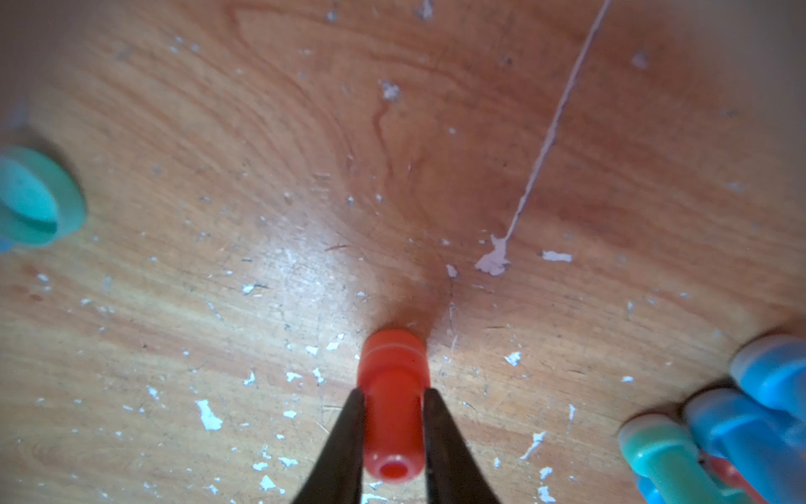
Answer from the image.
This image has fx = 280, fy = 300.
- How much should the hand move in the plane at right angles to the fingers to point right at the red cap seen at <393, 366>?
- Left: 0.0 in and up: 0.5 in
- Depth estimate for the red cap seen at <393, 366>, please.
[A] 1.0 in
[B] 3.7 in
[C] 1.9 in
- [B]
